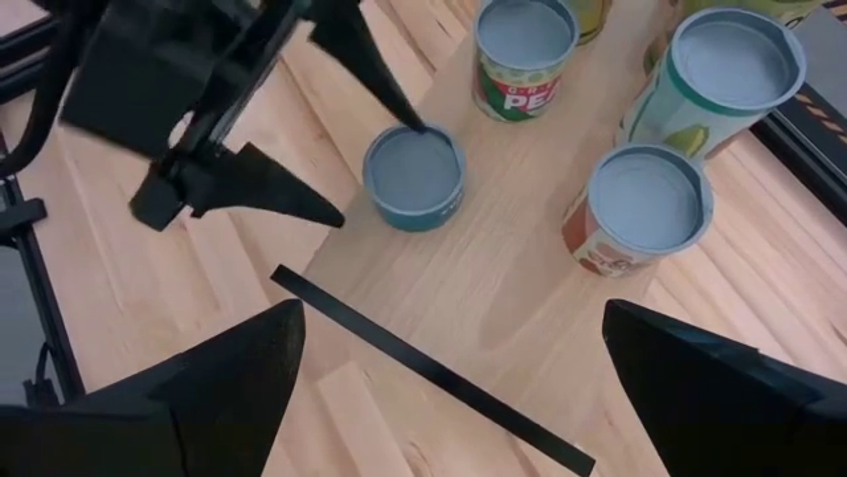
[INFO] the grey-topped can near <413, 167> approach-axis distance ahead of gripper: 17.7 cm
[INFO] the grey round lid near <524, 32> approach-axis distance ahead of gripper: 20.5 cm
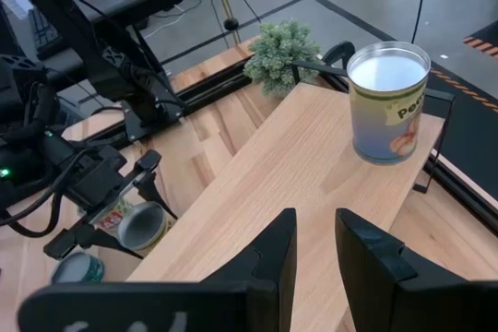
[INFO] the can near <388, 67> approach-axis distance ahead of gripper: 17.0 cm
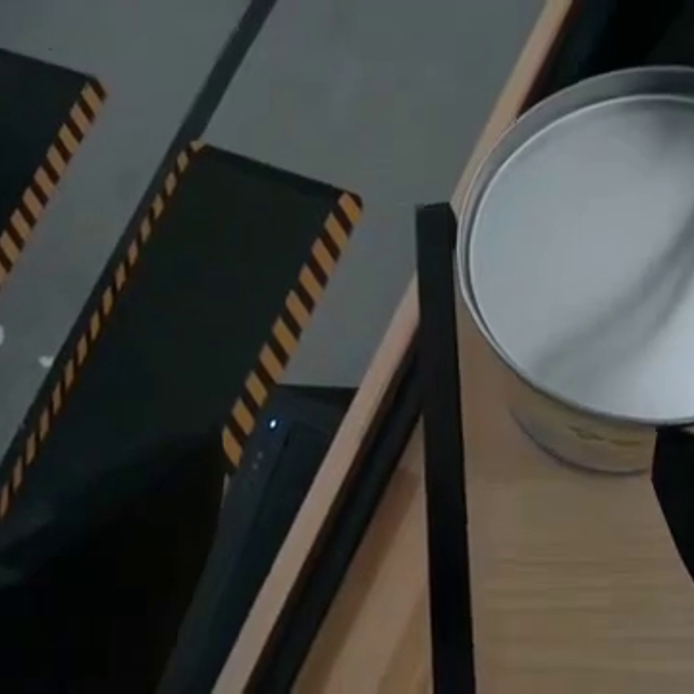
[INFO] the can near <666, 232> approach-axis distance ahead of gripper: 1.5 cm
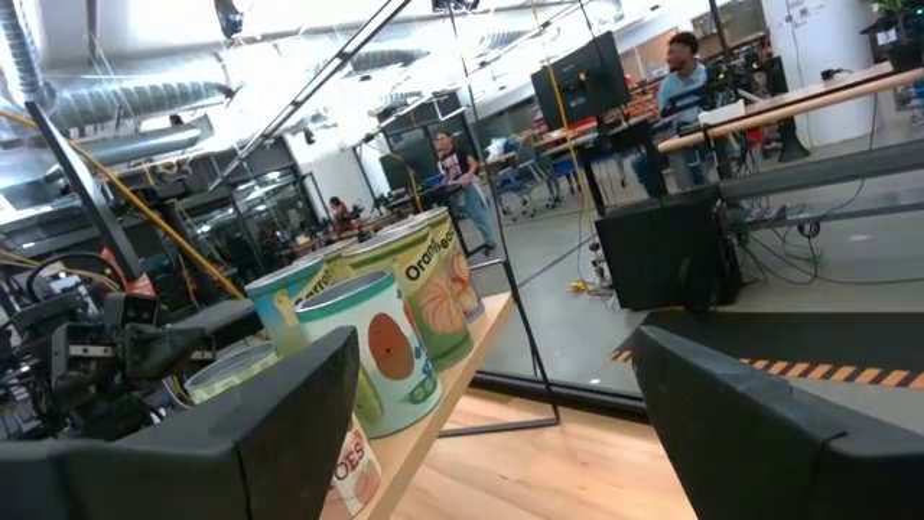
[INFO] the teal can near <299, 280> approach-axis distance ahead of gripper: 23.9 cm
